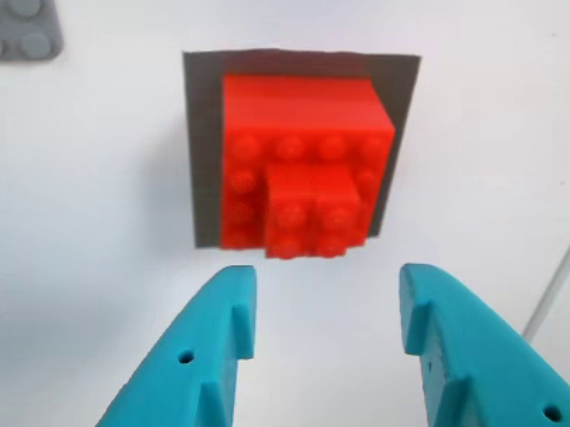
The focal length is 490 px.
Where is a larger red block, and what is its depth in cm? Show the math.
Location: (305, 139)
Endpoints: (305, 255), (309, 79)
Span in pixels = √((309 - 305)² + (255 - 79)²) = 176 px
Real span ≈ 3.5 cm
Depth = focal length × real span / span in pixels = 490 × 3.5 / 176 = 9.7 cm
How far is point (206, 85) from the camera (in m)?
0.101
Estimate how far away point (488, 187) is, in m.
0.129
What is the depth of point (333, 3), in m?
0.095
